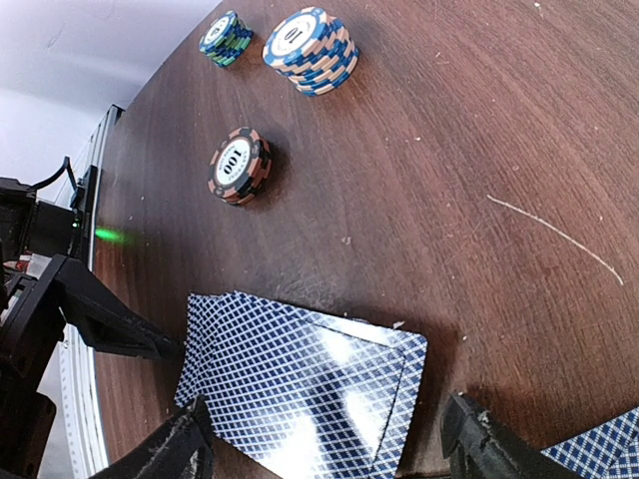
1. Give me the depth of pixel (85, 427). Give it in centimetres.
24.4
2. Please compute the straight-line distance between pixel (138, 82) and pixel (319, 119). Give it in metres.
0.405
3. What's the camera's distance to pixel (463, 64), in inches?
4.8
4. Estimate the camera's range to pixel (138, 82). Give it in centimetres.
41.0
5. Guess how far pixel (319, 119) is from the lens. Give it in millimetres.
160
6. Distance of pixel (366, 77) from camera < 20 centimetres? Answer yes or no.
yes
